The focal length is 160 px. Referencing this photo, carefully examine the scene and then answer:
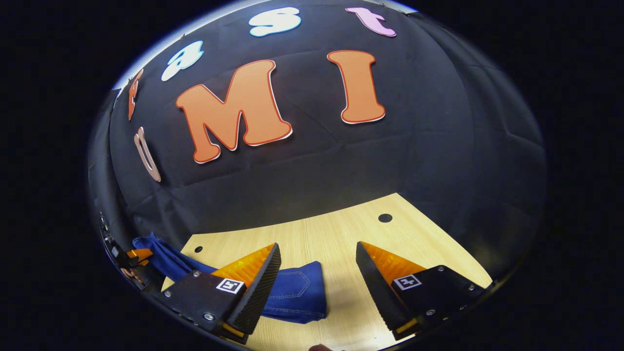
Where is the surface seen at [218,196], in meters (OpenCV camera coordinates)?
(-0.365, 0.070, 0.524)

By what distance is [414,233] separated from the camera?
1.367 feet

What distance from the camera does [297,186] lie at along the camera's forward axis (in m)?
0.560

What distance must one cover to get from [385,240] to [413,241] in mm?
97

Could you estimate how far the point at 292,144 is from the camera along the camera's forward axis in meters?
0.472

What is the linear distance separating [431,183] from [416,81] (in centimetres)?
53.2

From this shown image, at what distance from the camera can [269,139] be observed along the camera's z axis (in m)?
0.450

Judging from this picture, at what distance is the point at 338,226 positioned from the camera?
57.3 centimetres

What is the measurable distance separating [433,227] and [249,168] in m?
0.684

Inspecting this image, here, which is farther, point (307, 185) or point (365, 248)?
point (307, 185)

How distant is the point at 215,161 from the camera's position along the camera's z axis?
1.487 ft

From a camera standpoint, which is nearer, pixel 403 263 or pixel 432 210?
pixel 403 263

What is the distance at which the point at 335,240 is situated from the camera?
50.2 centimetres

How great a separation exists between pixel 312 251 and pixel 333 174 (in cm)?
31.4

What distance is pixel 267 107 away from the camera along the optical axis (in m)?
0.399

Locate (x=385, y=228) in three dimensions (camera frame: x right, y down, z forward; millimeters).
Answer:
(260, 195, 490)

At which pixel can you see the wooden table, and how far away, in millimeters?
(331, 234), 536 millimeters

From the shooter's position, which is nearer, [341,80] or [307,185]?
[341,80]
